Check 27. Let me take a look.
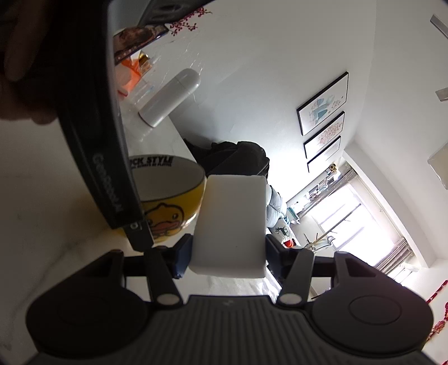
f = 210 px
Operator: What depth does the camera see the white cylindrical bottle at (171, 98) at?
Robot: It's roughly 0.489 m from the lens.
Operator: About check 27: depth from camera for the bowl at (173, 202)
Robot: I'd say 0.139 m.
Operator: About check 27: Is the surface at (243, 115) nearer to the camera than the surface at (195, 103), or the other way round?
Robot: The surface at (195, 103) is the nearer one.
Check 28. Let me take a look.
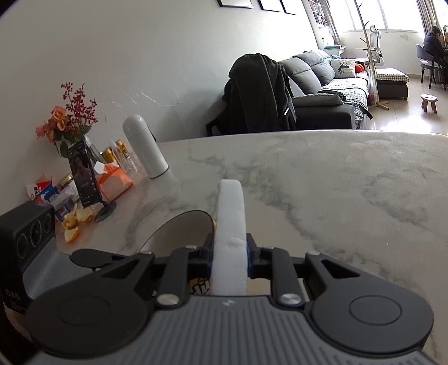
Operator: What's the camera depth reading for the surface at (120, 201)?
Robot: Close to 0.533 m.
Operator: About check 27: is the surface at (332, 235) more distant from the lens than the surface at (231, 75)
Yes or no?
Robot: yes
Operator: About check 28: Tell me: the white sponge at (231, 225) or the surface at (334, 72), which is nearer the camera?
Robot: The white sponge at (231, 225) is closer.
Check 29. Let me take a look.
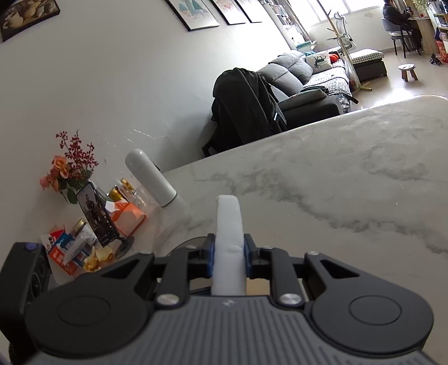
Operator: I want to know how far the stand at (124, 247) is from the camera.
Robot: Around 0.523 m.
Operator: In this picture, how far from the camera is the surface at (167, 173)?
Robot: Approximately 0.860 m.
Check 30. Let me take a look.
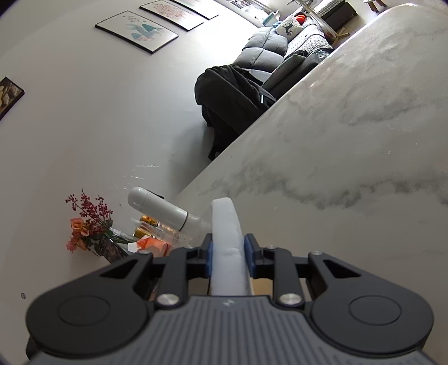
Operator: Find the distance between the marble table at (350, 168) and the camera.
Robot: It's about 0.180 m away.
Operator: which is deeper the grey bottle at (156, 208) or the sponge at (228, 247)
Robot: The farther one is the grey bottle.
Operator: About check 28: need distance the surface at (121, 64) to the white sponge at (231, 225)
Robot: Somewhere around 1.087 m.
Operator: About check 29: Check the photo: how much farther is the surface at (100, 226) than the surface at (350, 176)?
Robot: Around 0.200 m, I think.
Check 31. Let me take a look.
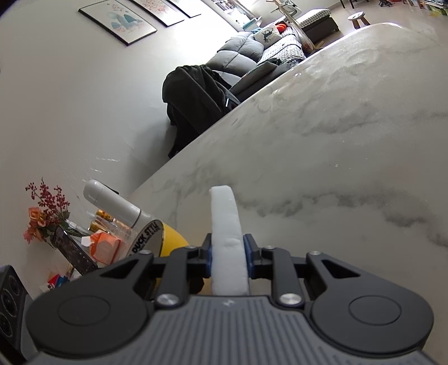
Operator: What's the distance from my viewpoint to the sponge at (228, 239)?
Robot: Roughly 0.107 m.
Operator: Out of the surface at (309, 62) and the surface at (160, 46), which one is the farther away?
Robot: It would be the surface at (160, 46).
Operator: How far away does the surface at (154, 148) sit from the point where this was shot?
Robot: Close to 1.244 m.
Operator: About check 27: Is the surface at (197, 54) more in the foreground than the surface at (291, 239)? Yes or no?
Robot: yes
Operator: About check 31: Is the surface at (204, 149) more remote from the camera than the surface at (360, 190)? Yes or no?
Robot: yes
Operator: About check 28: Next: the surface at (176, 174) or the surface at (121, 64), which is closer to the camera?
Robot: Should be the surface at (176, 174).
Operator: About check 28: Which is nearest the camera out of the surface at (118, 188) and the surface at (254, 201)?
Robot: Looks like the surface at (254, 201).
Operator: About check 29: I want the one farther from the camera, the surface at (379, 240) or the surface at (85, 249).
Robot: Looks like the surface at (85, 249).
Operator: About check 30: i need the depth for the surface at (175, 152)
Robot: Looks like 1.225 m.
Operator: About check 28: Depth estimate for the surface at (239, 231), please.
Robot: Looks like 0.111 m.
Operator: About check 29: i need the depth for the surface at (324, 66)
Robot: About 2.308 m.
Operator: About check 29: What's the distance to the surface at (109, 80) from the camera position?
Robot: 0.886 m, roughly.
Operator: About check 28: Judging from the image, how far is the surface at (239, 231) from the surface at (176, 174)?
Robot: Roughly 0.448 m.
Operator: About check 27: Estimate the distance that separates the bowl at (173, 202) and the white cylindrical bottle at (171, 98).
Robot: Estimated: 0.439 m.
